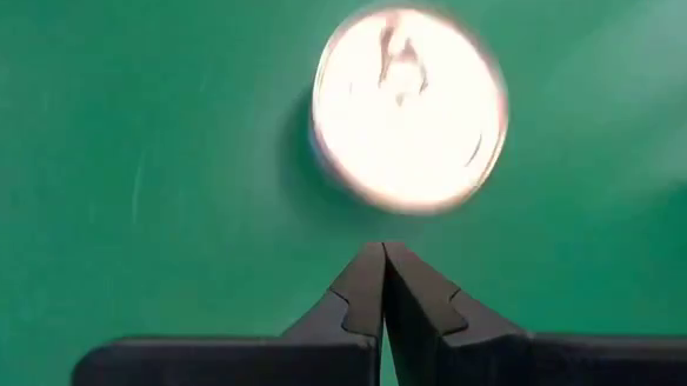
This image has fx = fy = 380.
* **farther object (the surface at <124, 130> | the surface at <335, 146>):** surface at <124, 130>
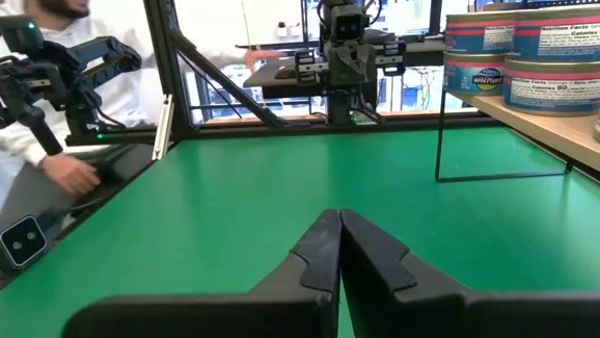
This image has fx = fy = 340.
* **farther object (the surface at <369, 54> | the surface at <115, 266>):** surface at <369, 54>
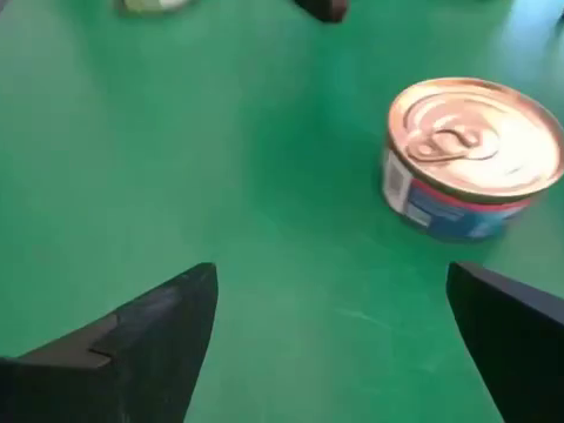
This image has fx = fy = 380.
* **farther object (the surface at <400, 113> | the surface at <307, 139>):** surface at <307, 139>
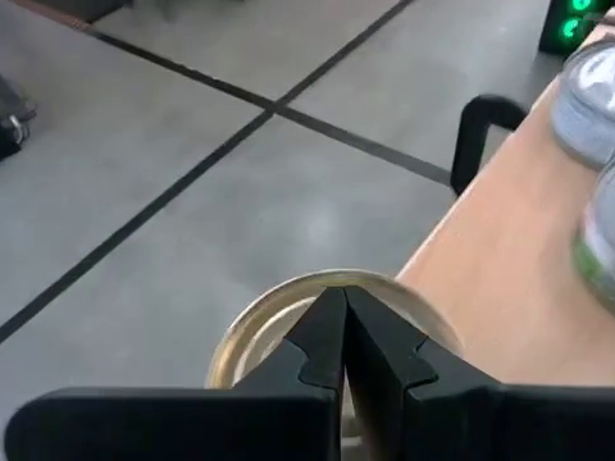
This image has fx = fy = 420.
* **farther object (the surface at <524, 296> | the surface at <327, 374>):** surface at <524, 296>
